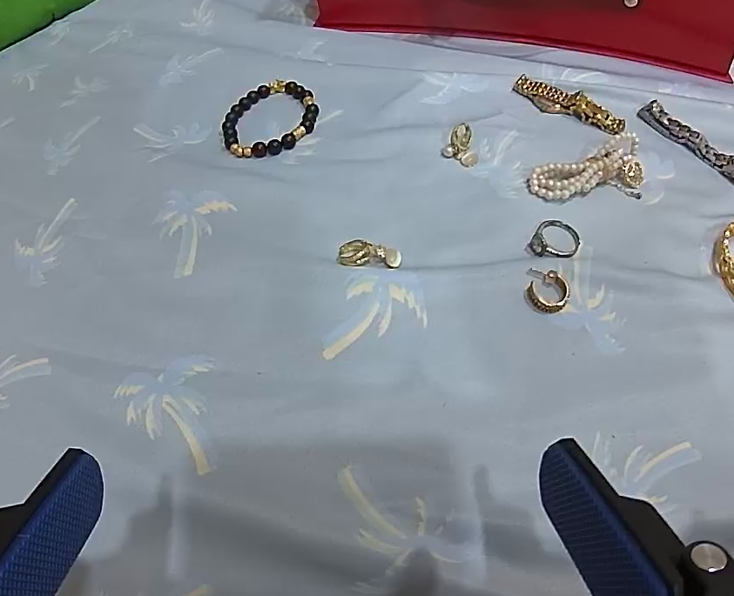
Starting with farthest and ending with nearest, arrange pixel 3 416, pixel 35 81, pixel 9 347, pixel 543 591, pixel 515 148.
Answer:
pixel 35 81 → pixel 515 148 → pixel 9 347 → pixel 3 416 → pixel 543 591

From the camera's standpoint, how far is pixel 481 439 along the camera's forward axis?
179 millimetres

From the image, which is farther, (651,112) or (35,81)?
(35,81)

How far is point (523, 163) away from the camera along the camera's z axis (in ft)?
0.85

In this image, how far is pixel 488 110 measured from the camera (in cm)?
28.7

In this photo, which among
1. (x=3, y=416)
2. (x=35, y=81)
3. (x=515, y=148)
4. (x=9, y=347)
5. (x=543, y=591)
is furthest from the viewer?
(x=35, y=81)

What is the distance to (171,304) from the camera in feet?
0.72

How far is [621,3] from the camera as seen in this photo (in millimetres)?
295

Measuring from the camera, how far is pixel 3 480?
17.3 centimetres

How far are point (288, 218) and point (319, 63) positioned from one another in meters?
0.14

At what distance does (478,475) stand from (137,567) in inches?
4.77

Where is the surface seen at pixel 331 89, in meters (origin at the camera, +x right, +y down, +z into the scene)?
(-0.020, -0.126, 0.306)

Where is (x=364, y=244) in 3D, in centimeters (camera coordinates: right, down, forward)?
(-0.1, -2.3, 23.1)

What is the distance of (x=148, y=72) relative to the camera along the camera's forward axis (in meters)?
0.35

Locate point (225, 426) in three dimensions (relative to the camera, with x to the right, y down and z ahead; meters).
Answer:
(-0.051, 0.047, 0.186)

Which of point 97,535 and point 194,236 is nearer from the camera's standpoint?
point 97,535

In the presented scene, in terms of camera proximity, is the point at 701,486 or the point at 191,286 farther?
the point at 191,286

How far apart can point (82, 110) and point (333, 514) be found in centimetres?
32.2

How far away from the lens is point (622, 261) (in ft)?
0.72

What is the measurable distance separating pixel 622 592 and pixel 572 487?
0.03 metres

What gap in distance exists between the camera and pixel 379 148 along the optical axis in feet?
0.89

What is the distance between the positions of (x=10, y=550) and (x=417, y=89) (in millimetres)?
298

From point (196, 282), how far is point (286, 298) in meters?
0.04
